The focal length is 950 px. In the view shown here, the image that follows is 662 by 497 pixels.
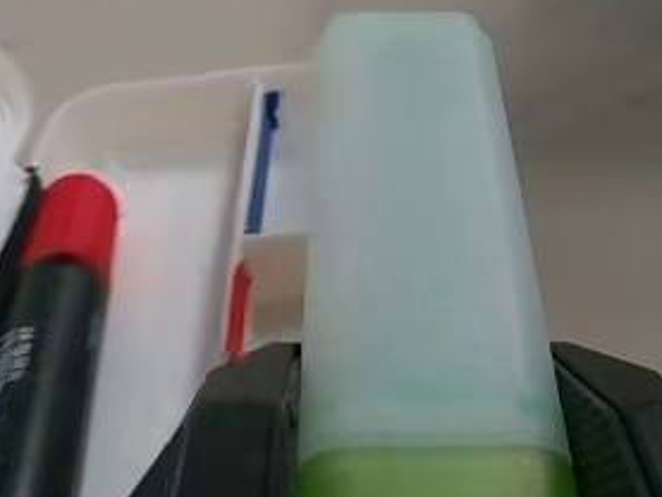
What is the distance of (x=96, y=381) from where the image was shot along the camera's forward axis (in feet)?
0.619

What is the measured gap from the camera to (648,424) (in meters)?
0.075

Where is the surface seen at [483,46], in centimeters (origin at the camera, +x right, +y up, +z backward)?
(2.2, 2.9, -13.9)

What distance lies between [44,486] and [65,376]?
2.5 centimetres

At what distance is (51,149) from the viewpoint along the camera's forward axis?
23.9cm

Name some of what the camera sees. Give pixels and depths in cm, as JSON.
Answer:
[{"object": "green marker", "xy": [419, 459], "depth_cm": 8.0}]

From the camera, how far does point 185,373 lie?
18.6 centimetres

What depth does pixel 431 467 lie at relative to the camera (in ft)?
0.261

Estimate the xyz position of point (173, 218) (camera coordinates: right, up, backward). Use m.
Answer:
(-0.037, 0.007, -0.221)

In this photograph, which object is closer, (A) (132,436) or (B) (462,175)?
(B) (462,175)

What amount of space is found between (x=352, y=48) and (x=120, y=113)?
0.127m

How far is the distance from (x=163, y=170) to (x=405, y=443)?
0.165m

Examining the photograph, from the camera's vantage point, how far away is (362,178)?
0.376 ft

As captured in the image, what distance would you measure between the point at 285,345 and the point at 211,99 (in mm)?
156

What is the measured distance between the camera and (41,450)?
166 mm

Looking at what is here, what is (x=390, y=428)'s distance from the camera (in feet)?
0.274

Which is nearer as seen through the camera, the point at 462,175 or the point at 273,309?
the point at 462,175
